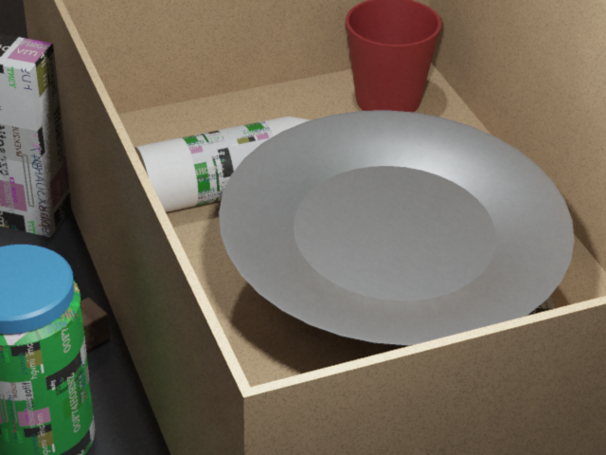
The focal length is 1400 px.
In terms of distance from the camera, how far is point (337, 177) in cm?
109.7

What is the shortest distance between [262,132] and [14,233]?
22.8 cm

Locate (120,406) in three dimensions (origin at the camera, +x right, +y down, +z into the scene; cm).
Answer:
(-13.5, 13.2, 103.4)

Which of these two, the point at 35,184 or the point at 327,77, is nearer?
the point at 35,184

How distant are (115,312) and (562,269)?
1.145 ft

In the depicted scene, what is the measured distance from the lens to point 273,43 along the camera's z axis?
1342 millimetres

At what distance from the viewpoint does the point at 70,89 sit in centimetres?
107.8

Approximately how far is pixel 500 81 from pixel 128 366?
0.441 meters

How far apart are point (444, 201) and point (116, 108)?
1.264 ft

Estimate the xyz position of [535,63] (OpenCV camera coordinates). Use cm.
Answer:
(19.9, -14.0, 119.7)

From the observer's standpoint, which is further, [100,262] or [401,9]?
[401,9]

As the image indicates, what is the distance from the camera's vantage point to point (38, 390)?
3.021ft

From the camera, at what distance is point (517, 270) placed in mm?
1015

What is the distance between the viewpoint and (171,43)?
1301 mm

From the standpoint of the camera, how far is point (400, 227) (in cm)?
105.5

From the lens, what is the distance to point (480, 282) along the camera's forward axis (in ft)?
3.318

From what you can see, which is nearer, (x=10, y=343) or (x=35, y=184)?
(x=10, y=343)
